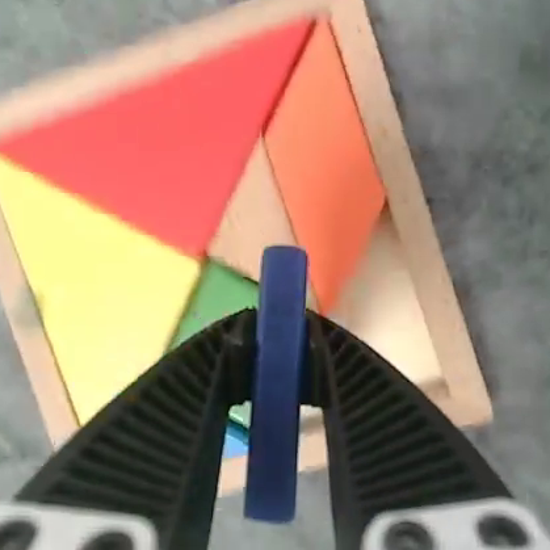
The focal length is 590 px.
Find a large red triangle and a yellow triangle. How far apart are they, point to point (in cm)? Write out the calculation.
Large red triangle: pixel (155, 155), depth ≈ 15.7 cm
Yellow triangle: pixel (112, 290), depth ≈ 16.1 cm
Difference in the image plane ≈ 3.8 cm
Depth difference = 16.1 - 15.7 = 0.4 cm
Distance = √(difference in the image plane² + depth difference²) = √(3.8² + 0.4²) = 3.8 cm
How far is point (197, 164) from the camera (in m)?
0.16
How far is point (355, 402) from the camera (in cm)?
10.1
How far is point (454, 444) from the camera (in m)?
0.09
